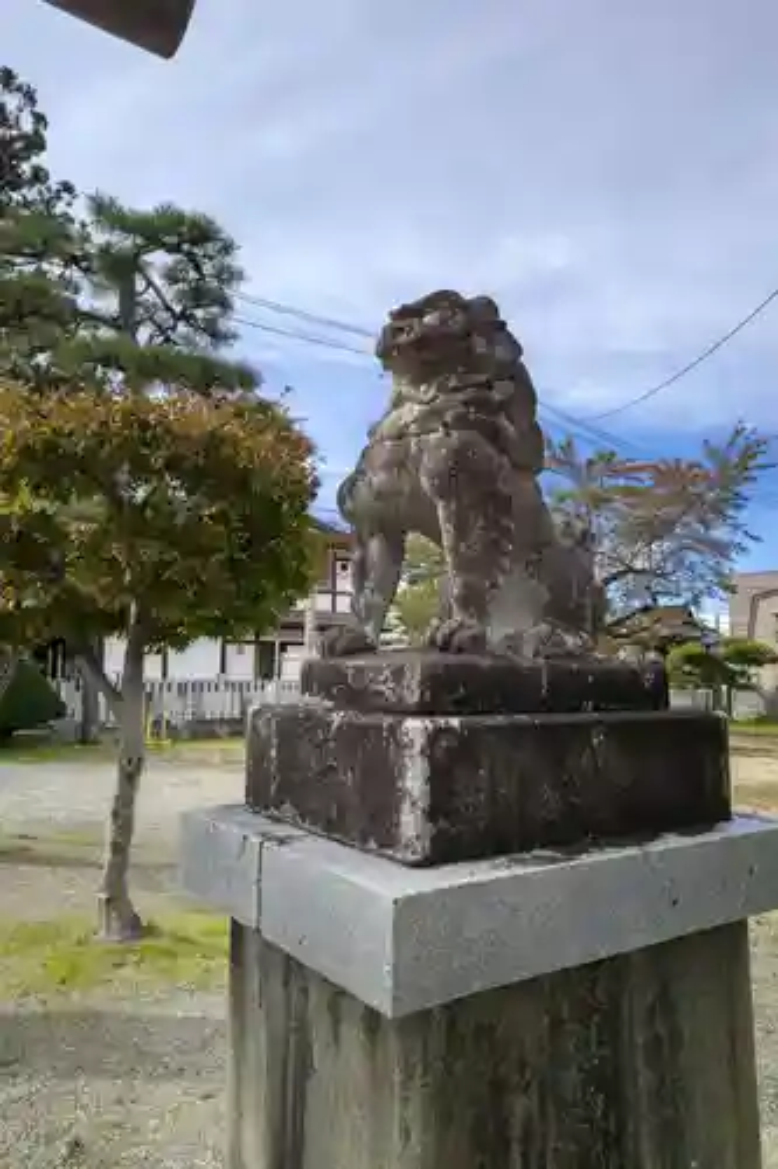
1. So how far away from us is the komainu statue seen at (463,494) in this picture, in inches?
115.6
